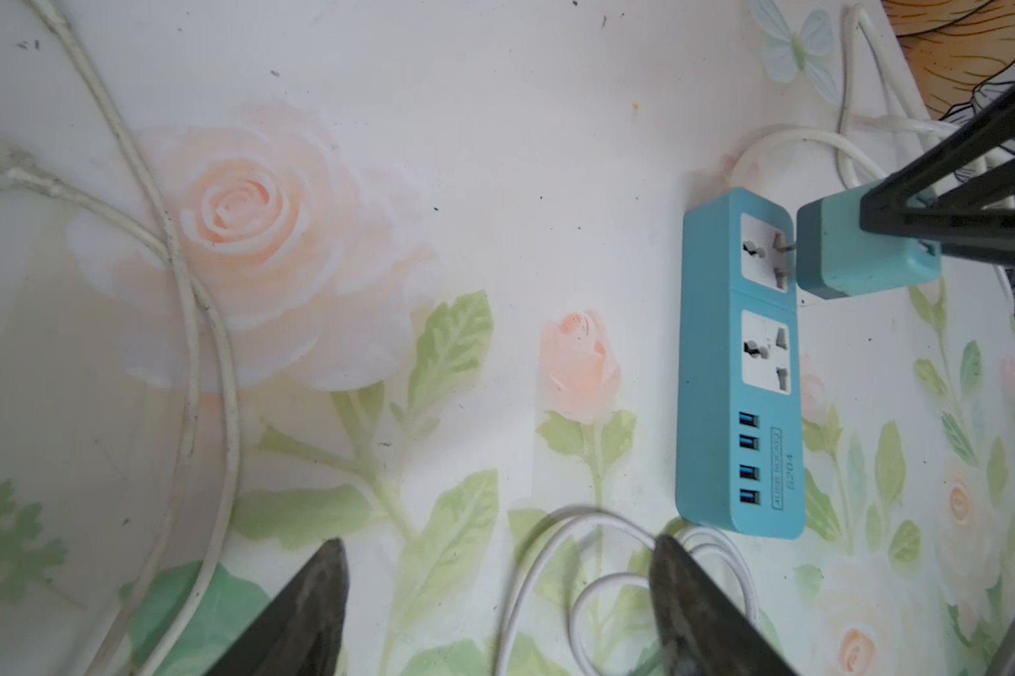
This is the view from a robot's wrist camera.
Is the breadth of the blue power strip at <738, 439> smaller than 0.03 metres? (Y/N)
N
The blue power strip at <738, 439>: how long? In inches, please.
6.2 inches
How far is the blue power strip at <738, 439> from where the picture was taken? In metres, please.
0.199 metres
